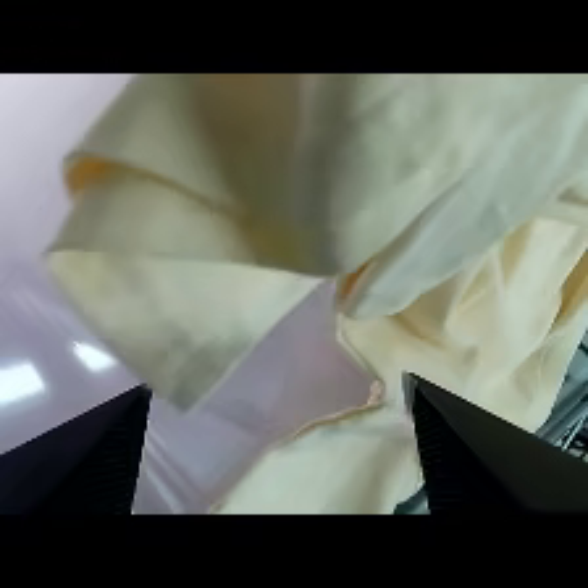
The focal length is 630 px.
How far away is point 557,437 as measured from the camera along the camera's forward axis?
0.727m
